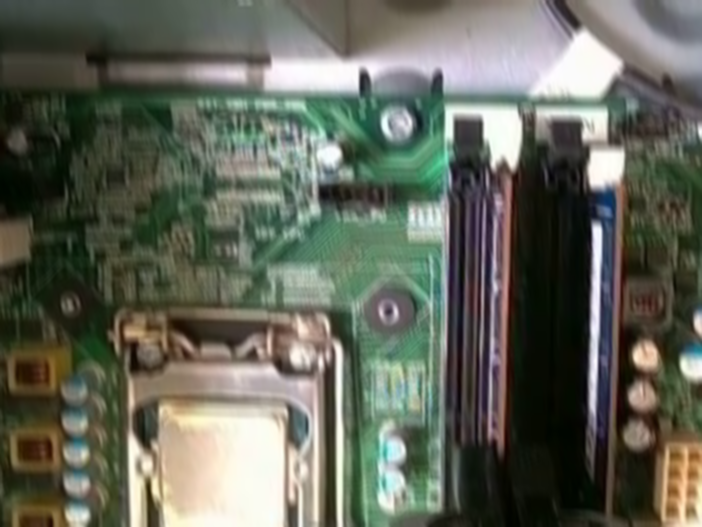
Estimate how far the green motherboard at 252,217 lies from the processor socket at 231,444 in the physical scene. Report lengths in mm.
Roughly 53 millimeters.
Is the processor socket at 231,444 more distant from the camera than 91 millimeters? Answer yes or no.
Yes.
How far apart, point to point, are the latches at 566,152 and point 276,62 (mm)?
About 72 millimeters.
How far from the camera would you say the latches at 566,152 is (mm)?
164 millimeters from the camera.
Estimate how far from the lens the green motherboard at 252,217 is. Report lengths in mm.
Looks like 190 millimeters.
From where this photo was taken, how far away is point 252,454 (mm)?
Looks like 192 millimeters.
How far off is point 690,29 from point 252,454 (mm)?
About 144 millimeters apart.
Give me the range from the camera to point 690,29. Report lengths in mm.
About 182 millimeters.
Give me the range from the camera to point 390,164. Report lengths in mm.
Roughly 185 millimeters from the viewpoint.
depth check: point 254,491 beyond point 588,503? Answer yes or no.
Yes.
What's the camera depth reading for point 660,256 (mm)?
Maybe 179 millimeters.
